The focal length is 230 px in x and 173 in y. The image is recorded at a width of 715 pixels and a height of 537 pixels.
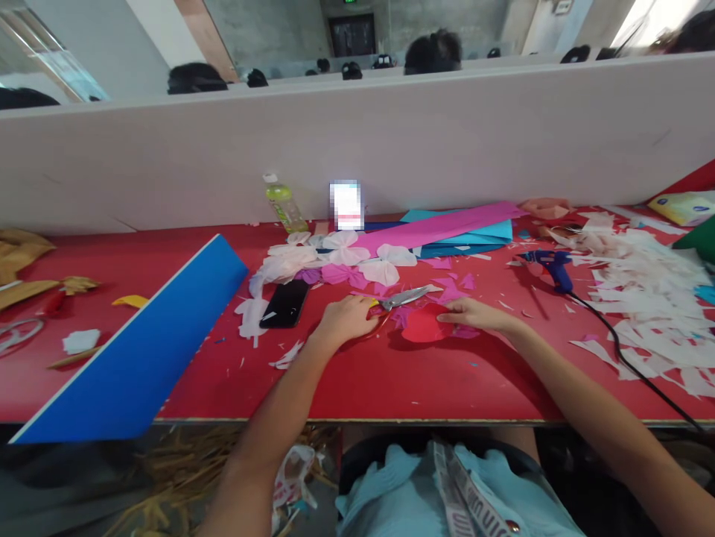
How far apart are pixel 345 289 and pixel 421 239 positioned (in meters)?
0.254

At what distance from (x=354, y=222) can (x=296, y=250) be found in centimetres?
19.0

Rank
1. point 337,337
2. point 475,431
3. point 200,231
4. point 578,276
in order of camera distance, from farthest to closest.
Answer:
point 200,231 > point 578,276 > point 475,431 > point 337,337

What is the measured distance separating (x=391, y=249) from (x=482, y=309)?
0.292m

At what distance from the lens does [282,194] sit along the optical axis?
60.5cm

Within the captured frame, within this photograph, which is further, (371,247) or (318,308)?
(371,247)

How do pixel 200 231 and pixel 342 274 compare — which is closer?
pixel 342 274

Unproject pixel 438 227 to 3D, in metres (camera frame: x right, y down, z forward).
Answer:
(0.216, -0.143, 0.603)

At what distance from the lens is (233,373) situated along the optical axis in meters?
0.405

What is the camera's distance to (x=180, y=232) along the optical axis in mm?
842

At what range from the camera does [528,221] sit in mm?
620

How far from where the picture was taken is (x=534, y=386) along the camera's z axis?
309 mm

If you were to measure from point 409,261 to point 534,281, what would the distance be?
268 millimetres

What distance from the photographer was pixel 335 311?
375mm

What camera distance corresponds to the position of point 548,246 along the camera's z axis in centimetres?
54.1

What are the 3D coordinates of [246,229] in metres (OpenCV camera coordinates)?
(-0.354, -0.165, 0.790)

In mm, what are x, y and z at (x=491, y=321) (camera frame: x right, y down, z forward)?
(192, 100, 318)

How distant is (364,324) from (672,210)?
35.87 inches

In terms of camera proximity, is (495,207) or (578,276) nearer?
(578,276)

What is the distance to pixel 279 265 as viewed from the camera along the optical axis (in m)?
0.530

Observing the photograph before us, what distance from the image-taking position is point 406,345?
1.263ft

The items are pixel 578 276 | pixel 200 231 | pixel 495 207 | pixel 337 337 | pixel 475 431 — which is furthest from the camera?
pixel 200 231

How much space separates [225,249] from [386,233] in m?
0.367
